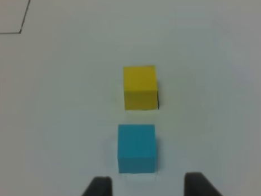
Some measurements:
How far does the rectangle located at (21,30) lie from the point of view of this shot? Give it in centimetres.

53.5

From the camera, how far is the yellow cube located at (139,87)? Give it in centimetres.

41.2

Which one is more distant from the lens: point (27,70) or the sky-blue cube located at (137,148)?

point (27,70)

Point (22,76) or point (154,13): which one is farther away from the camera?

point (154,13)

